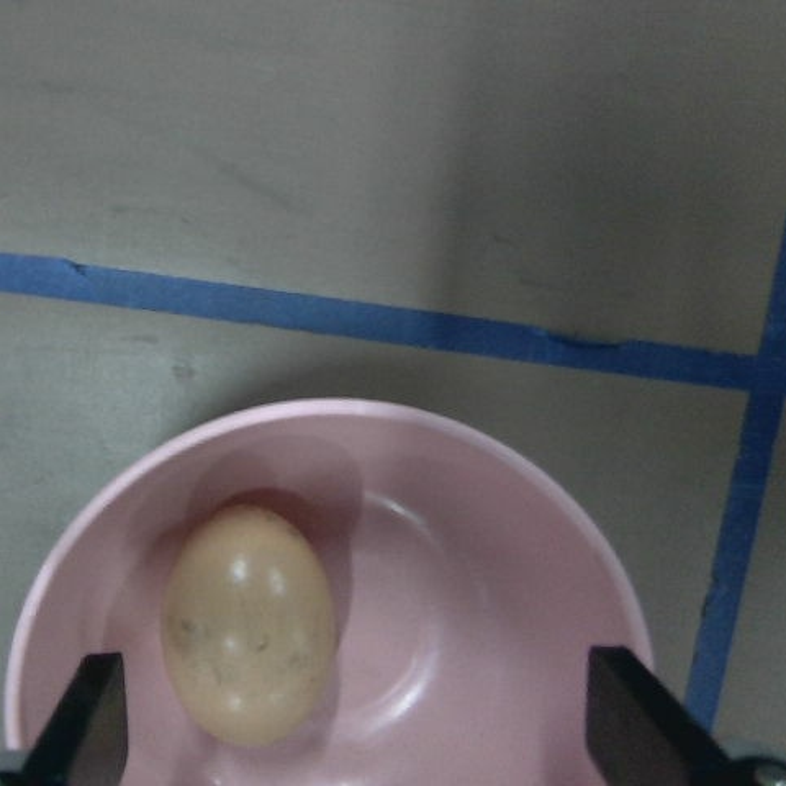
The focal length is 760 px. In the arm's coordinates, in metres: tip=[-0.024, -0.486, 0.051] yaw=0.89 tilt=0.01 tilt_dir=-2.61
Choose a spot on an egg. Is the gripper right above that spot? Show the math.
Egg: pixel (248, 605)
Going straight down, the gripper lands at: (343, 626)
Offset right in the image ~ -0.023 m
Offset up in the image ~ 0.009 m
Image right, in the arm's axes = (cos(yaw), sin(yaw)) = (cos(0.89), sin(0.89)) = (0.629, 0.777)
Image up, in the arm's axes = (-sin(yaw), cos(yaw)) = (-0.777, 0.629)
Move = offset right * image right + offset up * image up = -0.023 * (0.629, 0.777) + 0.009 * (-0.777, 0.629) = (-0.021, -0.012) m
New position = tip + move = (-0.024, -0.486) + (-0.021, -0.012) = (-0.045, -0.498) m
Distance to move = sqrt((-0.021)**2 + (-0.012)**2) = 0.024 m
Lined up (within 0.02 m)? 0.024 >= 0.02, so no
